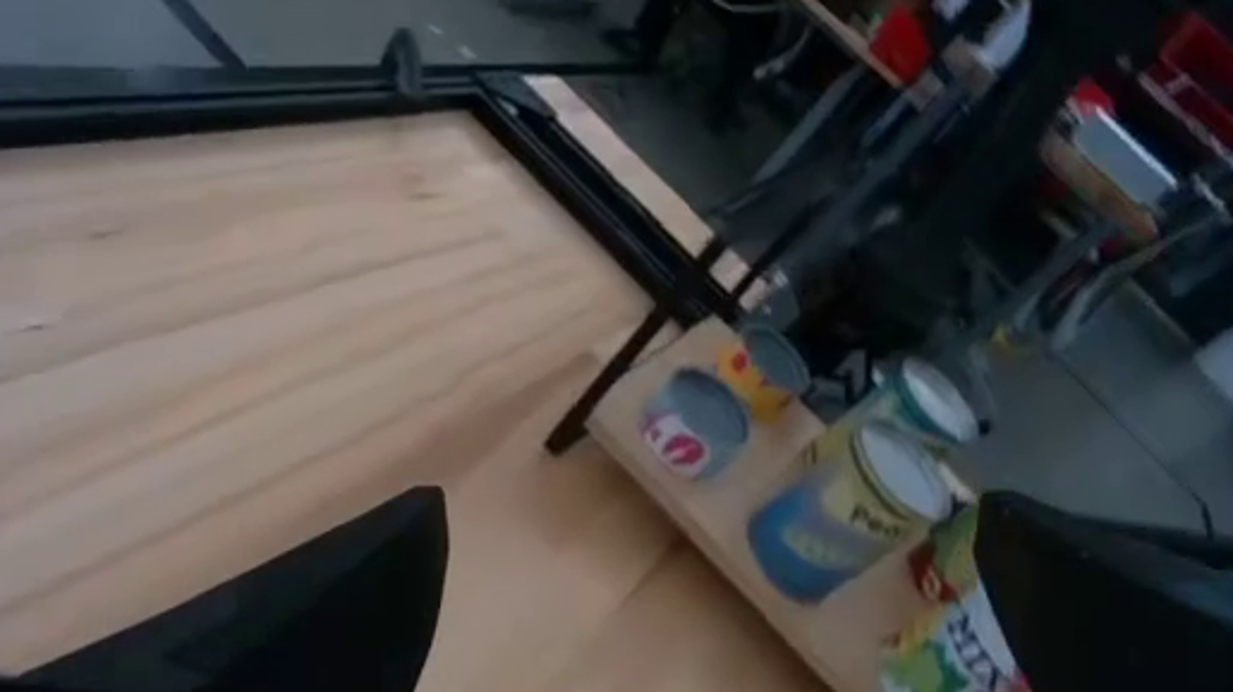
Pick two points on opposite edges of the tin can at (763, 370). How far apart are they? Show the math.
True size ≈ 5.6 cm
Endpoints: (738, 342), (790, 401)
Size in pixels = √((790 − 738)² + (401 − 342)²) = 79 px
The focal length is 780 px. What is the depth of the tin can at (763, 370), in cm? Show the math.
Distance = focal length × true size ÷ size in pixels = 780 × 5.6 ÷ 79 = 55.3 cm
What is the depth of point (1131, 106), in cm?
317.0
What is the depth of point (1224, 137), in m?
3.121
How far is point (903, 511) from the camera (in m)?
0.403
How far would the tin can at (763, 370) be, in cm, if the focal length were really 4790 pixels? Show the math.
Distance = focal length × true size ÷ size in pixels = 4790 × 5.6 ÷ 79 = 339.5 cm
